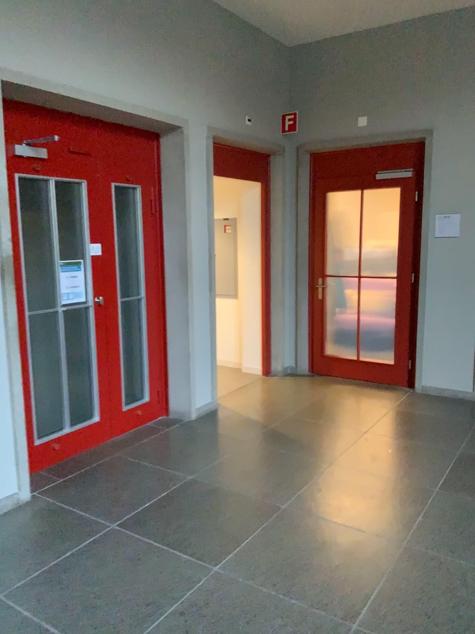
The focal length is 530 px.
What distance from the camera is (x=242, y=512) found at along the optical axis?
9.77 ft

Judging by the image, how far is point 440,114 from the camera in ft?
15.7

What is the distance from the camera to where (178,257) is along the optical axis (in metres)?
4.36

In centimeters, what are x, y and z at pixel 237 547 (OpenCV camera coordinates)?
(1, 119, 265)

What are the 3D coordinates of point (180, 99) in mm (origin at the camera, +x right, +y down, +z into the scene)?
(-439, -1655, 4141)

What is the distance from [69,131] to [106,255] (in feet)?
2.93

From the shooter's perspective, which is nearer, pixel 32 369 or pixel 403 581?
pixel 403 581

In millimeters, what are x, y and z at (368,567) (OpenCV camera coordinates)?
(622, 1209, 2482)

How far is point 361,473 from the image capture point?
11.3 ft

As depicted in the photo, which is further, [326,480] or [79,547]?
[326,480]

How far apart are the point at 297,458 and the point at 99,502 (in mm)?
1372

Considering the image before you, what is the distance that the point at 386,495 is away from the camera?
315 cm

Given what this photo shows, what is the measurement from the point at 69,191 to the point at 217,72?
1.85 meters

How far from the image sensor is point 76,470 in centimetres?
350

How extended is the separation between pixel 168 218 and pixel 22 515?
7.83 ft

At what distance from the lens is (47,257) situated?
350 centimetres

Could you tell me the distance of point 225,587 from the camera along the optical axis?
237cm

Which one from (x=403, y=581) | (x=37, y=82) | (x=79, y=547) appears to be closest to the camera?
(x=403, y=581)

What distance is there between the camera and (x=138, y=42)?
12.2 ft

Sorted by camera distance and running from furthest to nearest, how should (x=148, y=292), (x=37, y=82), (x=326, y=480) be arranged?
(x=148, y=292) → (x=326, y=480) → (x=37, y=82)

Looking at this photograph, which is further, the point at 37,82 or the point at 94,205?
the point at 94,205

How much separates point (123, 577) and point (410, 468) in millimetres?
2009

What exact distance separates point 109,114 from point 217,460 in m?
2.50
